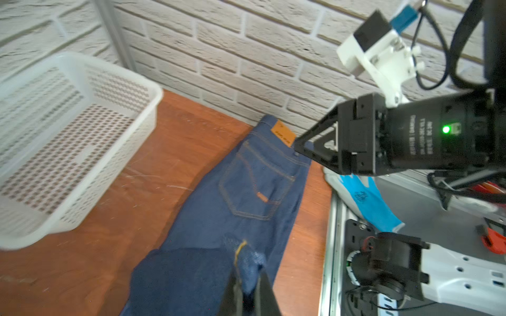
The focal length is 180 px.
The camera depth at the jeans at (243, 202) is 41 centimeters.
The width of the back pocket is 15 centimeters.
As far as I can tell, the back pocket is 44 centimeters from the camera.
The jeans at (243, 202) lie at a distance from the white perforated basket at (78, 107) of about 49 centimeters.
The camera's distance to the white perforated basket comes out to 46 centimeters.
